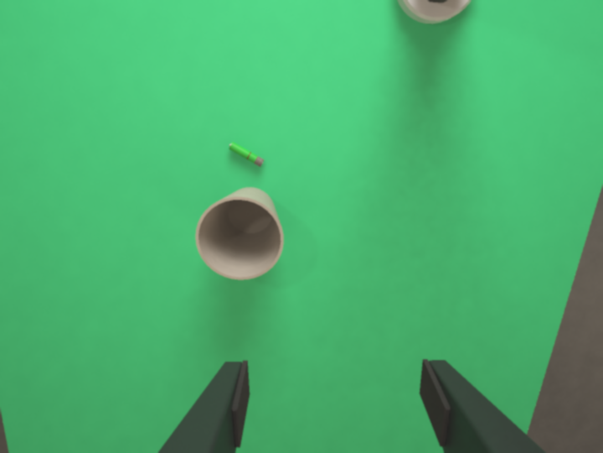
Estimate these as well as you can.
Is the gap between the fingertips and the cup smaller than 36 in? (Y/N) Y.
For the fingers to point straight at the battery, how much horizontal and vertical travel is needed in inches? Left: 3.2 in, up: 1.1 in.
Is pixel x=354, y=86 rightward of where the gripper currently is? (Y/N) Y.
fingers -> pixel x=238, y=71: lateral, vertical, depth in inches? Left: 3.4 in, up: 4.8 in, forward: 15.0 in.
